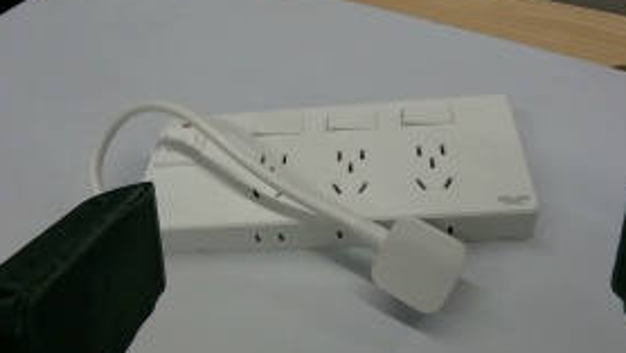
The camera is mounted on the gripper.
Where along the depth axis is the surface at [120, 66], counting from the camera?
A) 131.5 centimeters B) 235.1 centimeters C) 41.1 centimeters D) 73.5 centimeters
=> C)
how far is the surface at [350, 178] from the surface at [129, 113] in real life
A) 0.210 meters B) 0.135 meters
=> B)
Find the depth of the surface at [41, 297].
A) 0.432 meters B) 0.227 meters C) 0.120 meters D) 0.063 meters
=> D)
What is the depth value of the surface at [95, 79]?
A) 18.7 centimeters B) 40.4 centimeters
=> B)
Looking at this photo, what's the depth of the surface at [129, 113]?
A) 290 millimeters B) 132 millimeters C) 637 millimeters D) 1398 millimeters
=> A)
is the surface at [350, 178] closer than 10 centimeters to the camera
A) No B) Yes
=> A)
